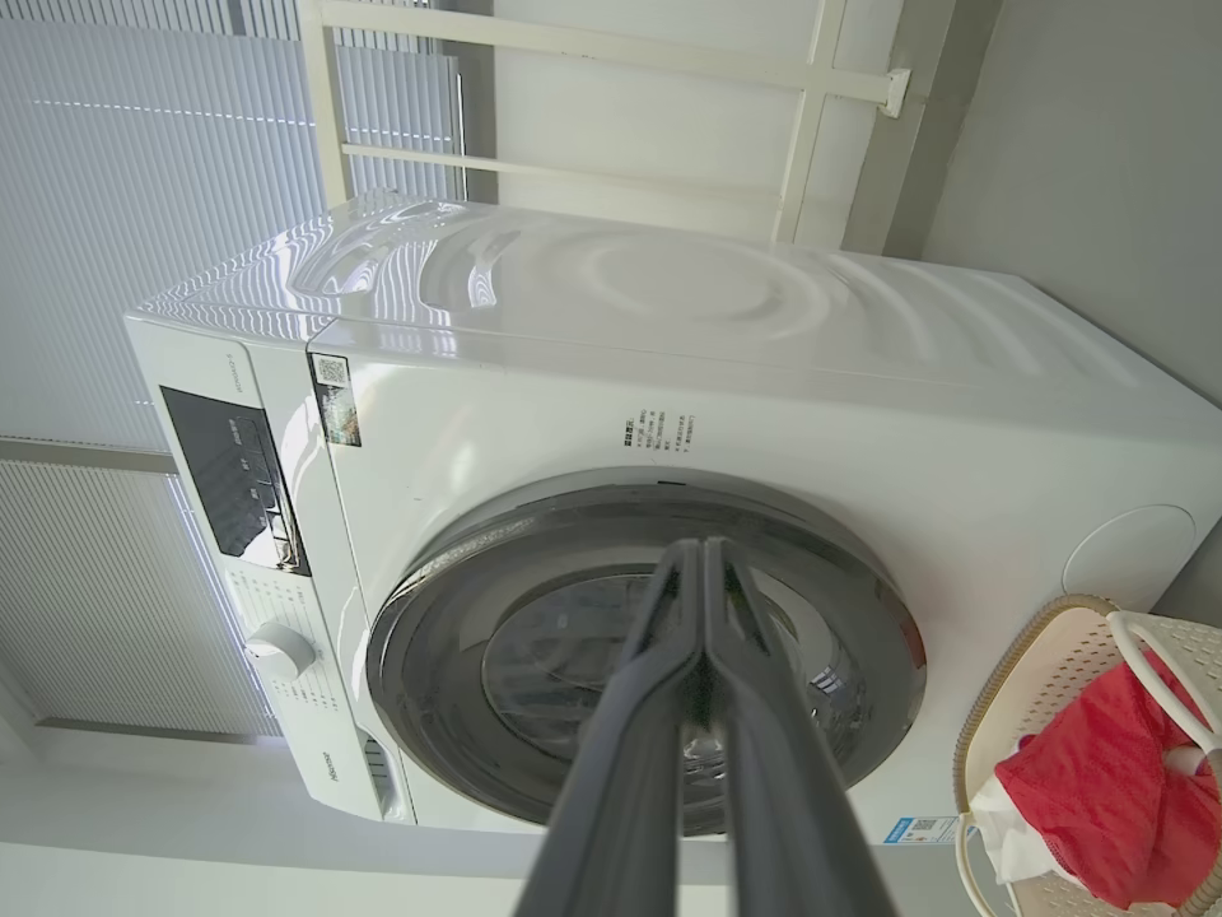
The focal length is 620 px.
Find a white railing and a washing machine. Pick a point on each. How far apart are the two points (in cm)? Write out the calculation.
White railing: at (811, 74), depth ~ 108.3 cm
Washing machine: at (488, 396), depth ~ 41.1 cm
Offset in the image plane ~ 78.2 cm
Depth offset = 108.3 - 41.1 = 67.2 cm
Distance = sqrt(offset in the image plane**2 + depth offset**2) = sqrt(78.2**2 + 67.2**2) = 103.1 cm
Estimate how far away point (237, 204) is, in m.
1.25
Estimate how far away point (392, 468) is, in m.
0.44
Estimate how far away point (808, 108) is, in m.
1.10
